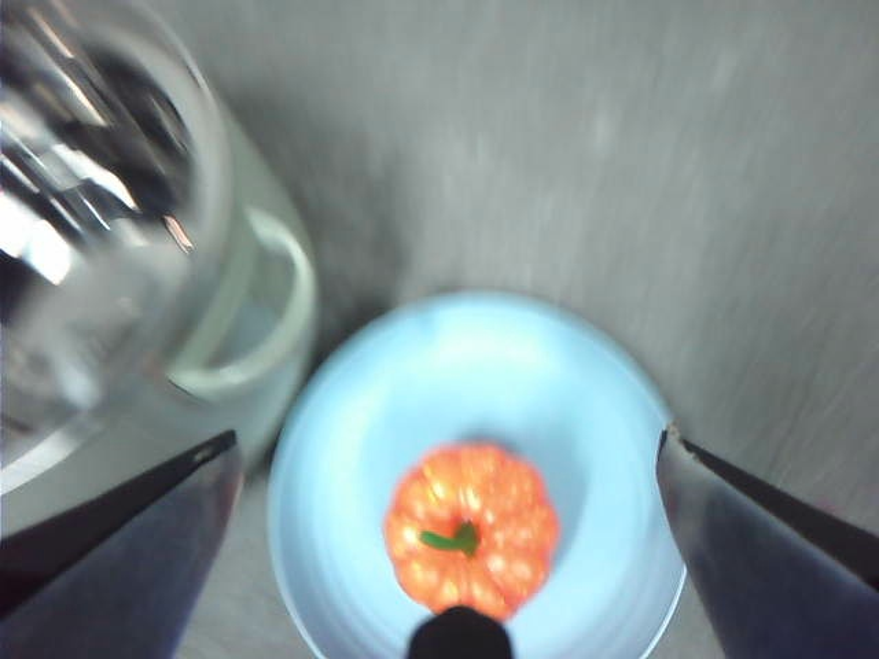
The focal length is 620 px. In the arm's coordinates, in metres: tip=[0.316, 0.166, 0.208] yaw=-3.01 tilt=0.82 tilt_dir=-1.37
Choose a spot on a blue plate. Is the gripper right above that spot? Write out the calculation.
Blue plate: pixel (508, 370)
Going straight down, the gripper lands at: (469, 530)
Offset right in the picture ≈ 0.020 m
Offset up in the picture ≈ 0.089 m
Picture right, in the arm's axes = (cos(yaw), sin(yaw)) = (cos(-3.01), sin(-3.01)) = (-0.991, -0.131)
Picture up, in the arm's axes = (-sin(yaw), cos(yaw)) = (0.131, -0.991)
Move = offset right * picture right + offset up * picture up = 0.020 * (-0.991, -0.131) + 0.089 * (0.131, -0.991) = (-0.008, -0.091) m
Goal = tip + move = (0.316, 0.166) + (-0.008, -0.091) = (0.308, 0.075) m
Distance to move = sqrt((-0.008)^2 + (-0.091)^2) = 0.091 m
Lined up (within 0.02 m)? 0.091 >= 0.02, so no
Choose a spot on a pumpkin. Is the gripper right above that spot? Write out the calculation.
Pumpkin: pixel (471, 522)
Going straight down, the gripper lands at: (469, 530)
Offset right in the picture ≈ 0.001 m
Offset up in the picture ≈ 0.004 m
Picture right, in the arm's axes = (cos(yaw), sin(yaw)) = (cos(-3.01), sin(-3.01)) = (-0.991, -0.131)
Picture up, in the arm's axes = (-sin(yaw), cos(yaw)) = (0.131, -0.991)
Move = offset right * picture right + offset up * picture up = 0.001 * (-0.991, -0.131) + 0.004 * (0.131, -0.991) = (0.000, -0.004) m
Goal = tip + move = (0.316, 0.166) + (0.000, -0.004) = (0.316, 0.162) m
Distance to move = sqrt(0.000^2 + (-0.004)^2) = 0.004 m
Lined up (within 0.02 m)? 0.004 < 0.02, so yes
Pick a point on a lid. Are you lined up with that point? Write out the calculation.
Lid: pixel (114, 202)
Going straight down, the gripper lands at: (469, 530)
Offset right in the picture ≈ -0.198 m
Offset up in the picture ≈ 0.179 m
Picture right, in the arm's axes = (cos(yaw), sin(yaw)) = (cos(-3.01), sin(-3.01)) = (-0.991, -0.131)
Picture up, in the arm's axes = (-sin(yaw), cos(yaw)) = (0.131, -0.991)
Move = offset right * picture right + offset up * picture up = -0.198 * (-0.991, -0.131) + 0.179 * (0.131, -0.991) = (0.220, -0.151) m
Goal = tip + move = (0.316, 0.166) + (0.220, -0.151) = (0.536, 0.015) m
Distance to move = sqrt(0.220^2 + (-0.151)^2) = 0.267 m
Lined up (within 0.02 m)? 0.267 >= 0.02, so no
